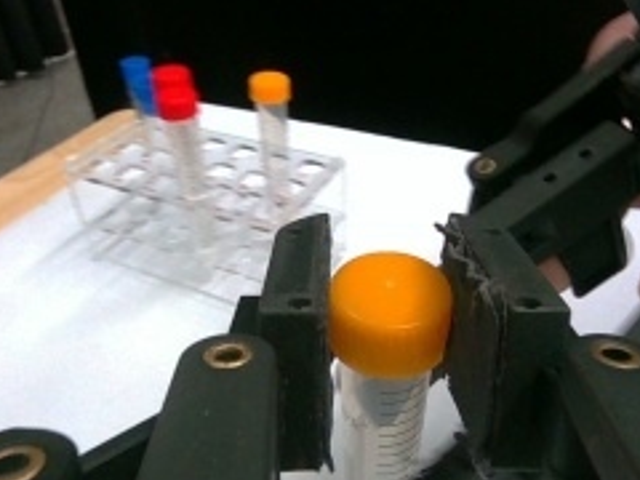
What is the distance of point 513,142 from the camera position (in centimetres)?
16.1

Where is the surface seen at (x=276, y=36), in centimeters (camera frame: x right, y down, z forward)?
(-8.2, -38.6, 110.2)

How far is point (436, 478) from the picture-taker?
0.110 m

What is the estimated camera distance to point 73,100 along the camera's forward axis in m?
2.199

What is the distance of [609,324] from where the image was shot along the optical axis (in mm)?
327

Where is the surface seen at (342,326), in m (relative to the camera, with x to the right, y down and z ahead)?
(0.004, 0.014, 0.091)

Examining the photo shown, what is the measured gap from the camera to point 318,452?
0.079 m

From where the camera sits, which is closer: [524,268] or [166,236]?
[524,268]

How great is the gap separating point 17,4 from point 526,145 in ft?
8.380

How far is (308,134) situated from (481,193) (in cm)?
38.4

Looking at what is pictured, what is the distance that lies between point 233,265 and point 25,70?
2.405 meters

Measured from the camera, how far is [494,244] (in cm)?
9.1

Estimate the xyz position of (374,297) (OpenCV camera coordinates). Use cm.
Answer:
(0.9, 0.9, 9.2)

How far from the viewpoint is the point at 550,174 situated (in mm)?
149

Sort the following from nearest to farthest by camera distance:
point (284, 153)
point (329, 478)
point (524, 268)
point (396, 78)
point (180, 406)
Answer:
1. point (180, 406)
2. point (524, 268)
3. point (329, 478)
4. point (284, 153)
5. point (396, 78)

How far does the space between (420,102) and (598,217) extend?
2.890 feet

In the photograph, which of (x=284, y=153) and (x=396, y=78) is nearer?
(x=284, y=153)

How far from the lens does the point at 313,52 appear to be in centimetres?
107.0

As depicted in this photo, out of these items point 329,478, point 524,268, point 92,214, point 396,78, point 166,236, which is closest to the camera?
point 524,268

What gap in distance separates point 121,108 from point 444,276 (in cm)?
153.6

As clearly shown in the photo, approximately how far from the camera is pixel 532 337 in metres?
0.072

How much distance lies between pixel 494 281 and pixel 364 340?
0.022 metres

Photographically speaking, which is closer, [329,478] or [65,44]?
[329,478]
